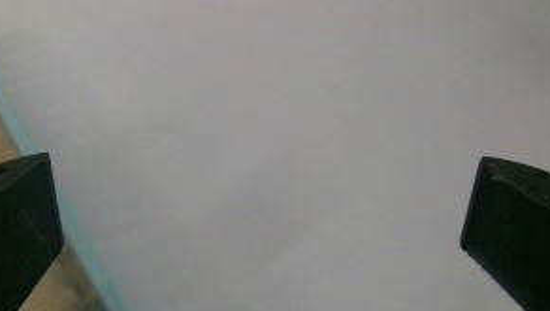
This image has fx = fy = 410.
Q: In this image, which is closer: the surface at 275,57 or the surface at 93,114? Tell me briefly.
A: The surface at 93,114 is closer to the camera.
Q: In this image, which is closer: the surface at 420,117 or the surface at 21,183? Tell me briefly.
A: The surface at 21,183 is closer to the camera.
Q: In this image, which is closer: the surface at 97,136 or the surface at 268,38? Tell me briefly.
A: The surface at 97,136 is closer to the camera.
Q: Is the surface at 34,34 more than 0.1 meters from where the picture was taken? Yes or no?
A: Yes.
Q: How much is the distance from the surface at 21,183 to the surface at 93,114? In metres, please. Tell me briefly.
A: About 0.194 meters apart.
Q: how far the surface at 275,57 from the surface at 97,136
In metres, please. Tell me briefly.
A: Just about 0.137 meters.
